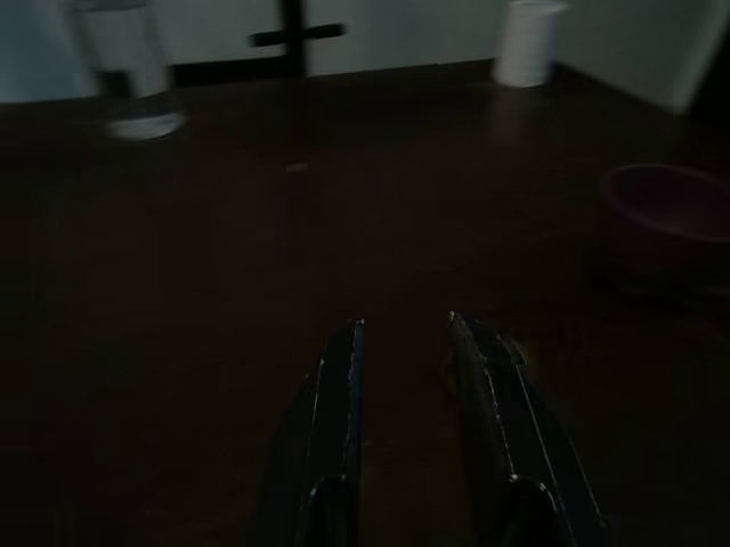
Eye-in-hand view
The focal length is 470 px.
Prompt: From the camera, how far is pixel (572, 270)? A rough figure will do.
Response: 32 cm.

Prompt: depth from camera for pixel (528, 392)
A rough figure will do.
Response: 8 cm.

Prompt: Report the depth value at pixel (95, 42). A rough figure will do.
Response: 42 cm.

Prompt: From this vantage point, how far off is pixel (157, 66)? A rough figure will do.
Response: 43 cm.

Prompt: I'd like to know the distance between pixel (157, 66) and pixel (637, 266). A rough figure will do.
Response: 44 cm.

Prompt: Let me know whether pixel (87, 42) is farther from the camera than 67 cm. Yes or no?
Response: No.

